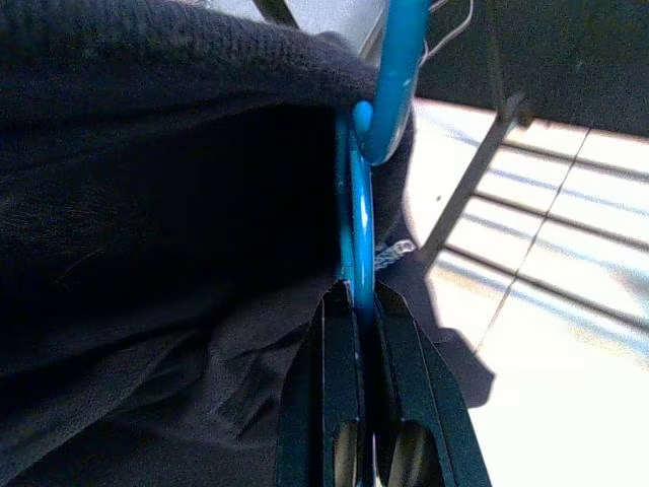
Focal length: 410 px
Please report the distance between the lens and the spot at (400, 430).
66 millimeters
is the spot at (576, 47) more distant from the lens than the spot at (354, 408)
True or false?
true
Depth reading at the spot at (507, 150)?
844 millimeters
What is the depth value of the spot at (520, 146)?
836 millimeters
How far is the spot at (523, 363) from where the picture was taken?
695 millimeters
Estimate the distance that separates the spot at (527, 456) and the spot at (576, 47).
813 millimeters
Please determine how far apart the spot at (354, 408) and the spot at (523, 363) are.
736 millimeters
Estimate the distance from the camera to the spot at (527, 456).
645 millimeters
